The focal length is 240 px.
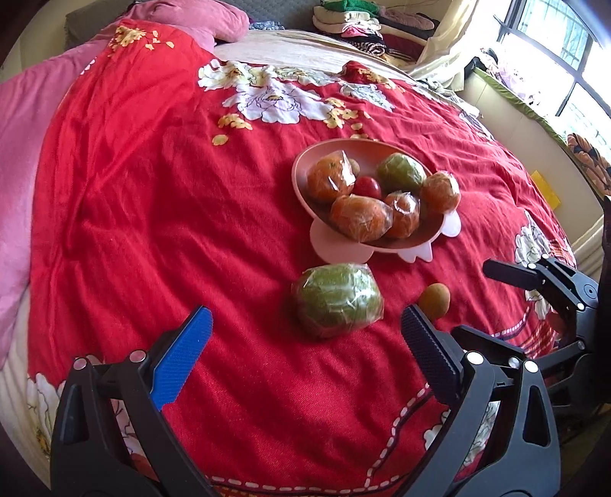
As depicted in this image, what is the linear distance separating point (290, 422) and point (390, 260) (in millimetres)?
134

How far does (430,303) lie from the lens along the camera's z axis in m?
0.151

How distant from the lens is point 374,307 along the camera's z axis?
128 millimetres

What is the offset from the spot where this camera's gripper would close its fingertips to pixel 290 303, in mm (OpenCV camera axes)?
(-9, 2, 14)

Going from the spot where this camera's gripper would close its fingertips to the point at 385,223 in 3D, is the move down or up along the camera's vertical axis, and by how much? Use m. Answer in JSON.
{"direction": "up", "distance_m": 0.050}

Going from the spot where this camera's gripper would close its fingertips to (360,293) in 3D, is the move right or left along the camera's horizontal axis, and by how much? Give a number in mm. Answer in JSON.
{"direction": "right", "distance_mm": 31}

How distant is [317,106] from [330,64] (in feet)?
1.442

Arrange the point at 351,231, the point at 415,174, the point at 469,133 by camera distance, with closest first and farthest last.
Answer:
the point at 351,231 → the point at 415,174 → the point at 469,133

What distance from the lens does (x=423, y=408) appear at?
11.7cm

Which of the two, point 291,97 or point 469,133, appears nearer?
point 291,97

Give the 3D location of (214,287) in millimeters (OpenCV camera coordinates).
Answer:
(-57, 27, 138)

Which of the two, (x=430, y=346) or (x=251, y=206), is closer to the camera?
(x=430, y=346)

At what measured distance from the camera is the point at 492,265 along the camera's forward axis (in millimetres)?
152

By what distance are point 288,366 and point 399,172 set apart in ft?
0.608

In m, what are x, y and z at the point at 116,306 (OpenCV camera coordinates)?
(-0.117, 0.038, 0.107)

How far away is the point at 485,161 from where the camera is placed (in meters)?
0.286

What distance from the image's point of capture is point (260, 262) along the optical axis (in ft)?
0.505

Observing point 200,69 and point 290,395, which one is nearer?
point 290,395

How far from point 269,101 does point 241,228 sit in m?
0.211

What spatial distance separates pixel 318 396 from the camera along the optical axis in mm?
114

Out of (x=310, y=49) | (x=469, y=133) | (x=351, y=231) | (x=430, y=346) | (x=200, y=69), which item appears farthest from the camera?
(x=310, y=49)

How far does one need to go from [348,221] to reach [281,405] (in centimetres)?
12.4

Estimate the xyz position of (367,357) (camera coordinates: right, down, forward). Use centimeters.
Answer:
(3.9, 7.2, 13.4)

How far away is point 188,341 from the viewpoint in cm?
8.4

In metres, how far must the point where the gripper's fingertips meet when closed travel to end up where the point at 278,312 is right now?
0.019

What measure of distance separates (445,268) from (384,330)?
0.285ft

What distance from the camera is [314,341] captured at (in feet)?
0.439
